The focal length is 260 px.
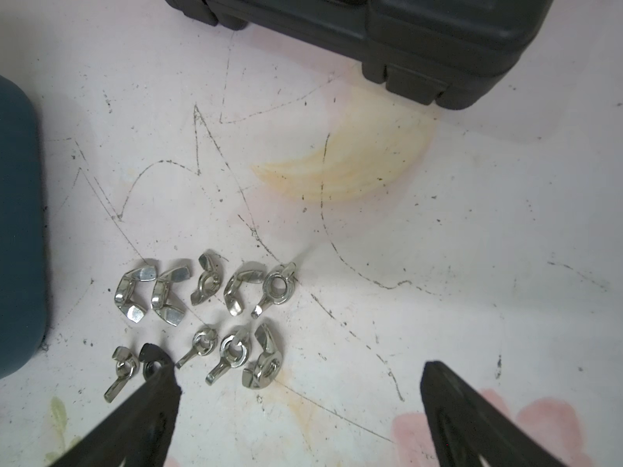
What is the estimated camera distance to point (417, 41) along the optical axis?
122 millimetres

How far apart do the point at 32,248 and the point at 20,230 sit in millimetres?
14

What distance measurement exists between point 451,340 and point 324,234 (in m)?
0.097

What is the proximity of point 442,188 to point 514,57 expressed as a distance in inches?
2.68

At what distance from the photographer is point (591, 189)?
0.159 metres

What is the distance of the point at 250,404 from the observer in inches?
6.91

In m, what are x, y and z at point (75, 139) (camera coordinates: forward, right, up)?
(0.204, -0.194, 0.072)

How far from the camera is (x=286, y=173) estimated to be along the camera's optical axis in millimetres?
181

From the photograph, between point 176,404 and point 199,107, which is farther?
point 199,107

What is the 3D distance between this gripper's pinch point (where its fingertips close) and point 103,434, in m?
0.058

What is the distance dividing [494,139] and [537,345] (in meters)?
0.116

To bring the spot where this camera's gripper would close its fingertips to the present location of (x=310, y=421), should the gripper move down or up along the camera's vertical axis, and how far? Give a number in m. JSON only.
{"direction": "down", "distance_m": 0.064}

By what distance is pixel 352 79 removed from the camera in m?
0.178

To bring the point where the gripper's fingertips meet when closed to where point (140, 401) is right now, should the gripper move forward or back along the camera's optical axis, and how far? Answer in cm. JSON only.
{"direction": "back", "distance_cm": 2.1}

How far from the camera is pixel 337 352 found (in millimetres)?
171

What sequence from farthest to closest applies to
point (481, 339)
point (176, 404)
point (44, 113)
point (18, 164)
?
point (44, 113), point (18, 164), point (481, 339), point (176, 404)

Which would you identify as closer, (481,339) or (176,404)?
(176,404)

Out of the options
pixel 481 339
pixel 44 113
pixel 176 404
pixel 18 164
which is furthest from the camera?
pixel 44 113

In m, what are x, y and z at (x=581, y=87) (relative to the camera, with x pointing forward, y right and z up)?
(0.162, 0.159, 0.080)

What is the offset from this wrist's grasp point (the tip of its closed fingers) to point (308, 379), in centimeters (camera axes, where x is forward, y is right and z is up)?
(7.6, 0.2, -3.9)

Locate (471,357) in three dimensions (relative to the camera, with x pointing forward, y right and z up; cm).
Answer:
(16.2, 9.4, -6.8)

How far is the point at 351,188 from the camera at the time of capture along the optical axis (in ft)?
0.574

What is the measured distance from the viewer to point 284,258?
0.178 meters

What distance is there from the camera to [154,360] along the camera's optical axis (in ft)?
0.581

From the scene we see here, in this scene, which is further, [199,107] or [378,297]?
[199,107]

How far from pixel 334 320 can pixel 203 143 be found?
0.150 metres

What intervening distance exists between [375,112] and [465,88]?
0.053m
